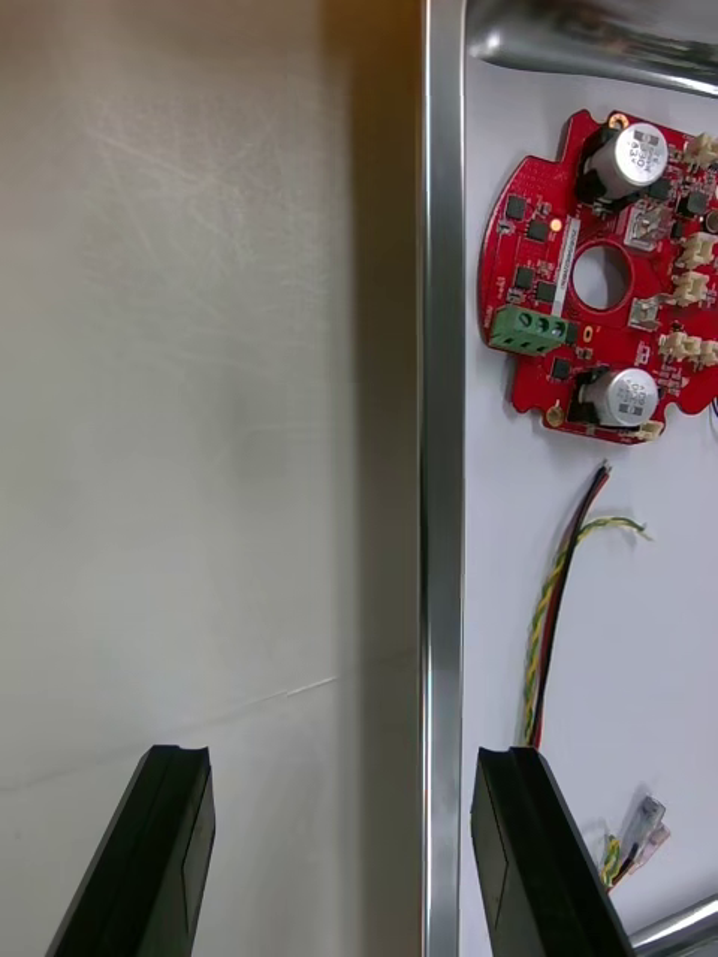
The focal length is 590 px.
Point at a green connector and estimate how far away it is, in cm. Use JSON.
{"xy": [519, 331], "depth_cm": 16.1}
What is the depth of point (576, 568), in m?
0.19
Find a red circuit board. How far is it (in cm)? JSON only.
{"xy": [545, 190], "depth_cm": 16.5}
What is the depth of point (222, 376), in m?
0.14
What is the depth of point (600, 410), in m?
0.17
